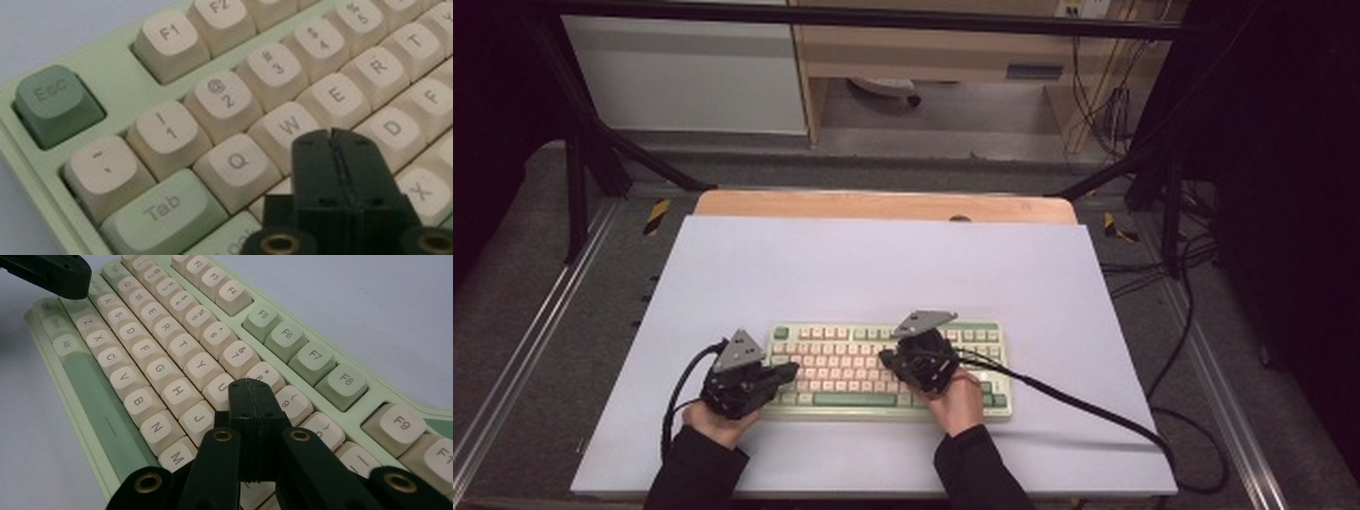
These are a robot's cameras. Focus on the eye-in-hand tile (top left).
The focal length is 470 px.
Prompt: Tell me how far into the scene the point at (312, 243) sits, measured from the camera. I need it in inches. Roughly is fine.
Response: 3 inches

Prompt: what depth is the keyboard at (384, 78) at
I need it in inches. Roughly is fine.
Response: 6 inches

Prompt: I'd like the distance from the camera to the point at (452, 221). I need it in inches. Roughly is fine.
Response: 5 inches

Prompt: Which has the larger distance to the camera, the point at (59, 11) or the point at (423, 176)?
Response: the point at (59, 11)

